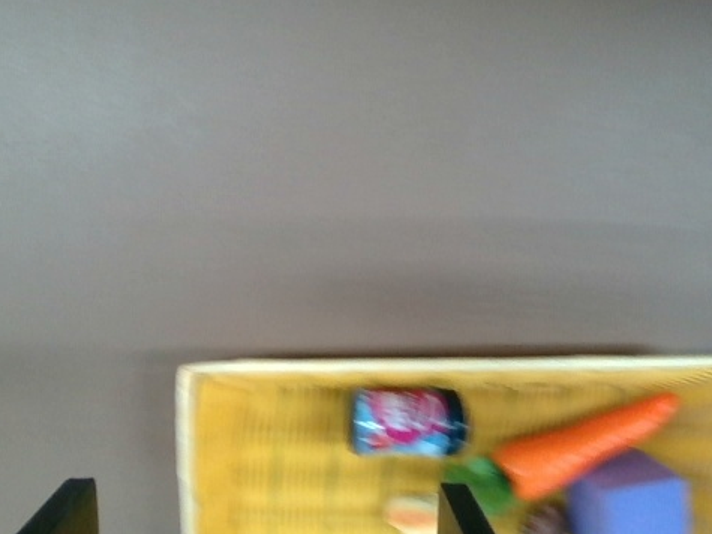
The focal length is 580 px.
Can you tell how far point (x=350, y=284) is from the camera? I'd say 17.0 in.
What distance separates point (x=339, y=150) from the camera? The camera is 16.4 in from point (x=339, y=150).
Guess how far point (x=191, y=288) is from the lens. Looks like 16.5 in.
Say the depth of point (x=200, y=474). It's 15.0 in away.
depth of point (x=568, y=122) The depth is 17.0 in.
